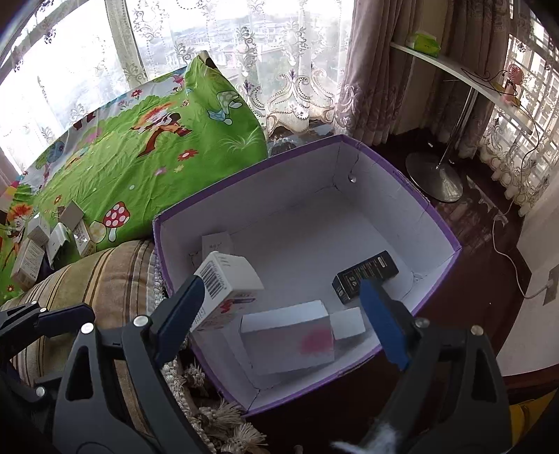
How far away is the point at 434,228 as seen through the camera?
0.728 feet

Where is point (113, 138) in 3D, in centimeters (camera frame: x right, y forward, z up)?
(-45.0, 40.9, 20.9)

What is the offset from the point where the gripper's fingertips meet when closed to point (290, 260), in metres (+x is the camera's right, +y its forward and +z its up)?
(0.010, 0.182, -0.027)

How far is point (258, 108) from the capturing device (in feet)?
2.861

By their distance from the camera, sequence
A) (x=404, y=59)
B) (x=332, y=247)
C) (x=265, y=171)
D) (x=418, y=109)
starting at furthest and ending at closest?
(x=418, y=109) > (x=404, y=59) > (x=332, y=247) > (x=265, y=171)

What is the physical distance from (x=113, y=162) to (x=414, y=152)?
1.520m

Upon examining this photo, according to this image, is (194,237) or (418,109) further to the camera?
(418,109)

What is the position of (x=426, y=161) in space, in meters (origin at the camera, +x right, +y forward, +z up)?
(0.914, 1.120, 0.351)

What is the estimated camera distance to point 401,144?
1231 millimetres

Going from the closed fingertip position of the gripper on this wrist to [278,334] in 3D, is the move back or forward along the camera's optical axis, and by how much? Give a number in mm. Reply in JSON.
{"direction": "forward", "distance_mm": 42}

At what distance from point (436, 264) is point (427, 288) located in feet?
0.207

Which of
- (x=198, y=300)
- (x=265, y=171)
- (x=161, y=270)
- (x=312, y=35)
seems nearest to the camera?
(x=198, y=300)

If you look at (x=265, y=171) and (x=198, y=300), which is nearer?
(x=198, y=300)

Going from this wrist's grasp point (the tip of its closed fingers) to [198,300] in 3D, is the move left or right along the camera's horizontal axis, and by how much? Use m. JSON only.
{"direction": "left", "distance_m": 0.046}

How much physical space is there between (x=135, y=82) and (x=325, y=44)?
78.3 cm

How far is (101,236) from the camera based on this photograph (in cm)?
23.0

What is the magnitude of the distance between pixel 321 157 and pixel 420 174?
1068 millimetres

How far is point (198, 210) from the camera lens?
0.265m

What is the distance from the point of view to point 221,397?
0.125 metres

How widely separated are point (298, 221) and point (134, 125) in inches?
19.40

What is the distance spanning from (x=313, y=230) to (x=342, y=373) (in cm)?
23.1

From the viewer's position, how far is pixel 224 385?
5.41 inches

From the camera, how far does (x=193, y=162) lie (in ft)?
0.977

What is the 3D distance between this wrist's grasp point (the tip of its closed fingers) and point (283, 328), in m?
0.074

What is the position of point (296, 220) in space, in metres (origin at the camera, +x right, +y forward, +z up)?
(0.021, 0.351, -0.005)

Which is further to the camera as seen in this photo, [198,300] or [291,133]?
[291,133]

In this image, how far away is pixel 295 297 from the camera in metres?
0.280
